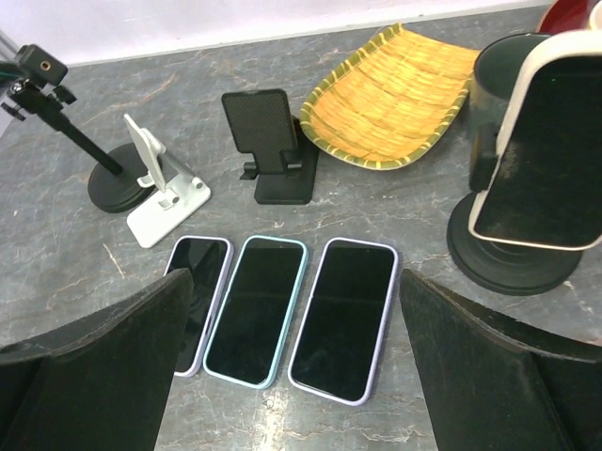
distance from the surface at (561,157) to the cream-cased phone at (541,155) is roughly 0.9 cm
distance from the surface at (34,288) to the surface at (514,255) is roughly 56.2 cm
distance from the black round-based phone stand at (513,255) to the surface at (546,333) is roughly 26.6 cm
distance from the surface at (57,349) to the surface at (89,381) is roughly 1.0 cm
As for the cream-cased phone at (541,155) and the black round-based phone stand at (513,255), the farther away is the black round-based phone stand.
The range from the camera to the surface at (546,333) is 8.5 cm.
